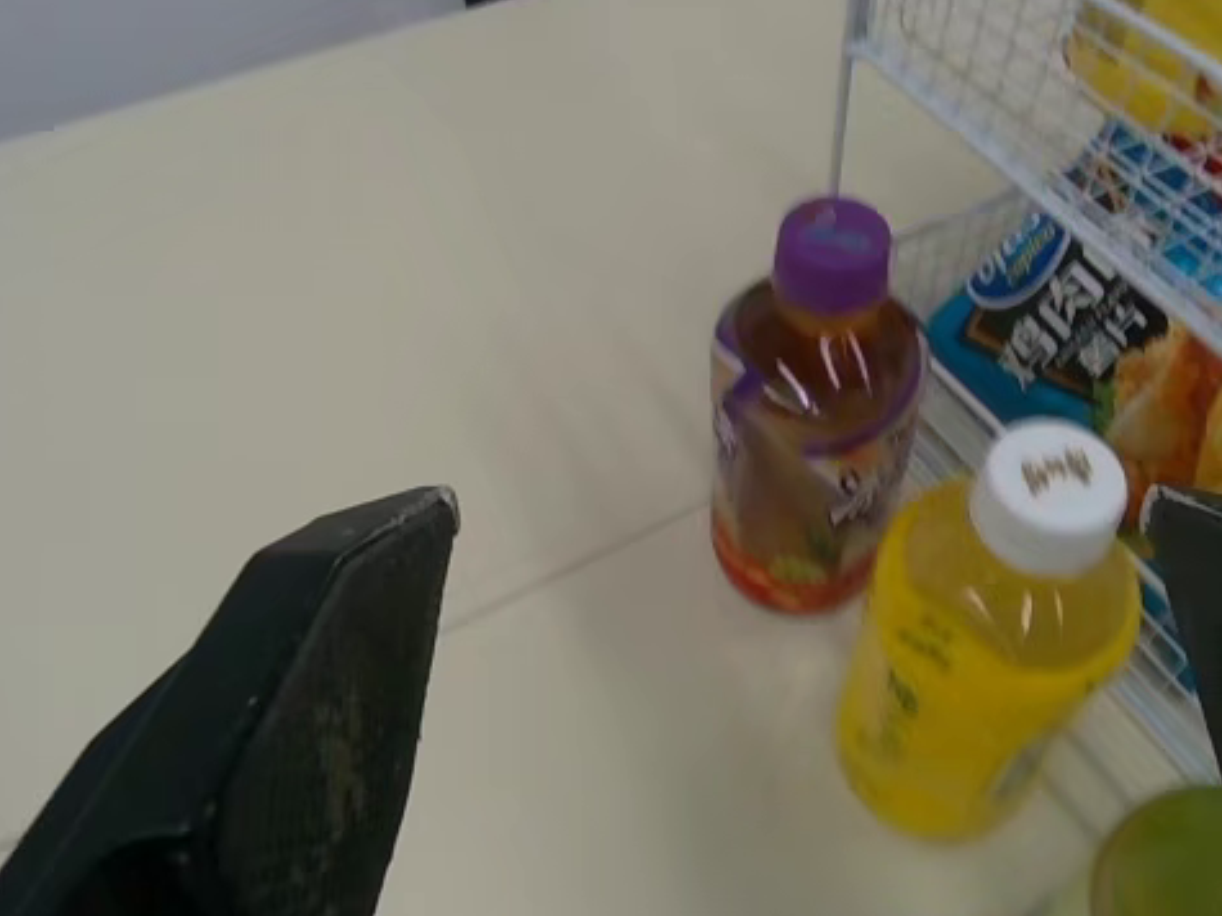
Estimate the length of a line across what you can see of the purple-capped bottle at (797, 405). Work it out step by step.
True span ~ 5.8 cm
Endpoints: (713, 405), (917, 405)
Span in the image = 917 - 713 = 204 px
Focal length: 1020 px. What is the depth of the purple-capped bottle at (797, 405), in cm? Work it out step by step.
Depth = focal length * true span / span in the image = 1020 * 5.8 / 204 = 29.0 cm
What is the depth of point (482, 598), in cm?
36.8
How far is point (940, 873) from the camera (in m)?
0.304
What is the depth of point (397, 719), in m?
0.083
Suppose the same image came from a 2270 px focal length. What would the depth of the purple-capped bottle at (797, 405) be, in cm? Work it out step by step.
Depth = focal length * true span / span in the image = 2270 * 5.8 / 204 = 64.5 cm
